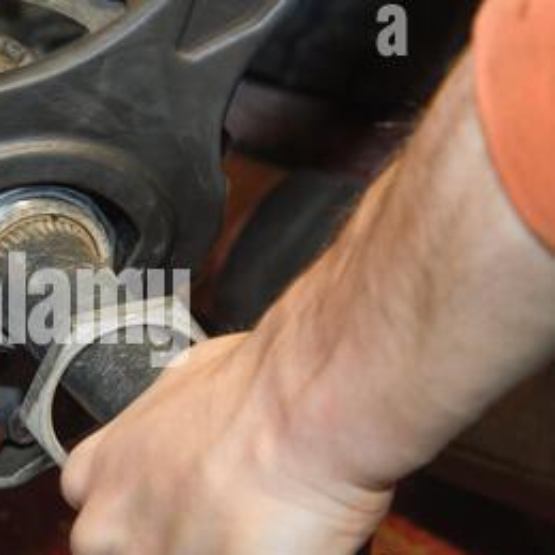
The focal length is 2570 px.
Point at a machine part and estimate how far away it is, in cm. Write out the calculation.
Position in the image: (92, 338)
Edge pixels: (20, 417), (176, 299)
Span in the image = √((176 − 20)² + (417 − 299)²) = 196 px
Actual span ≈ 6.8 cm
Distance from the camera = focal length × actual span / span in the image = 2570 × 6.8 / 196 = 89.2 cm
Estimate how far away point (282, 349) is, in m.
0.78
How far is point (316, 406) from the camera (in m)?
0.76
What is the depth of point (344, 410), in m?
0.75
